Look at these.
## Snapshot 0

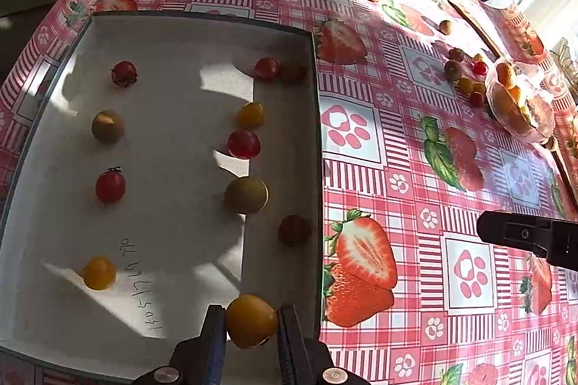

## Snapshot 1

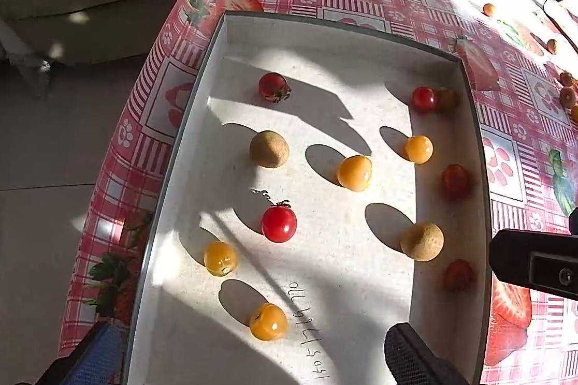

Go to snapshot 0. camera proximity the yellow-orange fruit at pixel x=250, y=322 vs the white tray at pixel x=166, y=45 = The yellow-orange fruit
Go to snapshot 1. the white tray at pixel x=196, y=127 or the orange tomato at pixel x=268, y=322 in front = The orange tomato
